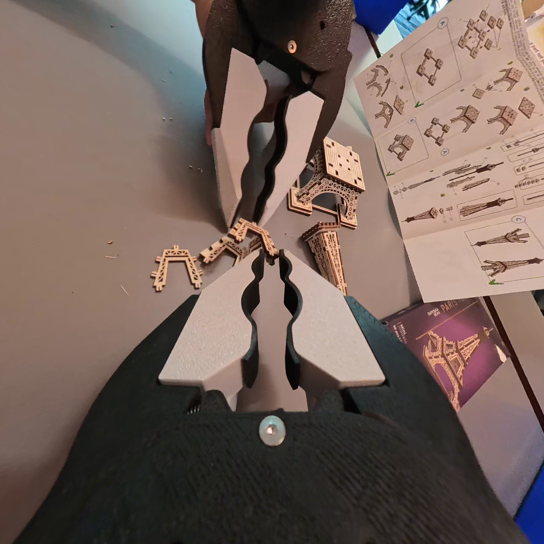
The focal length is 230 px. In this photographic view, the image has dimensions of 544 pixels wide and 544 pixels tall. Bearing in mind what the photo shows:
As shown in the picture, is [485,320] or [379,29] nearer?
[485,320]

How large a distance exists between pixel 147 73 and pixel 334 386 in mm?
273

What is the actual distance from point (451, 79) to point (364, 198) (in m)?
0.183

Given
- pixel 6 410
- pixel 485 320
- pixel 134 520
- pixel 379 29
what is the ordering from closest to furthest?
pixel 134 520 < pixel 6 410 < pixel 485 320 < pixel 379 29

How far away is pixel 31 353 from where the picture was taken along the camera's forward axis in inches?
4.34

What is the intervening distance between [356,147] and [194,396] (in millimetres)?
347

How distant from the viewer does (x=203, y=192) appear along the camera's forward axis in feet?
0.595

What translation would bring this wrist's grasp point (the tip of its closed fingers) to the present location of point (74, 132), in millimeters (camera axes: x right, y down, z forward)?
(-133, -79, 1)

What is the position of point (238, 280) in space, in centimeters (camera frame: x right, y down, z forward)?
(-1.5, 0.4, 10.3)

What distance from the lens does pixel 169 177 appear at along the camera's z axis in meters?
0.173

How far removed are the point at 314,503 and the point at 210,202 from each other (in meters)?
0.180

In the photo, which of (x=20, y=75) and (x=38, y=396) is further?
(x=20, y=75)

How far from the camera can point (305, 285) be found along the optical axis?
10.0 cm

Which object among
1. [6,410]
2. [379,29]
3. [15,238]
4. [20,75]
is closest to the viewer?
[6,410]

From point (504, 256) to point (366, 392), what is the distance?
0.265 metres

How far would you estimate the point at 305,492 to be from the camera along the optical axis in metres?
0.041

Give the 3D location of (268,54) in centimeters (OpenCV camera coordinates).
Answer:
(-0.2, -13.1, 13.8)

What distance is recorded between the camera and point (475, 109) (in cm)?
26.4

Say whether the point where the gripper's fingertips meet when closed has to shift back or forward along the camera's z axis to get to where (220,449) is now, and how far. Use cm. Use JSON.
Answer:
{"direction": "back", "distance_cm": 10.6}

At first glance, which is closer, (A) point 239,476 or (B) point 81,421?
(A) point 239,476

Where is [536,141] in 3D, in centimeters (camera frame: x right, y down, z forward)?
(27.1, -13.4, 23.4)

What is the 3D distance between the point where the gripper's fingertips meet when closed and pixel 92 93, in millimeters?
178

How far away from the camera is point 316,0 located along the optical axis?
0.131m

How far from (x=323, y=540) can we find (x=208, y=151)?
0.227 meters

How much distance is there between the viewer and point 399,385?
6.2 centimetres

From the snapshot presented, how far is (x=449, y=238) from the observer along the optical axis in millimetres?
256

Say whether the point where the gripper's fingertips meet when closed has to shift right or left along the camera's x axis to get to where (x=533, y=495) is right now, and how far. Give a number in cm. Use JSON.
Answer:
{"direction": "right", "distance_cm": 25.4}
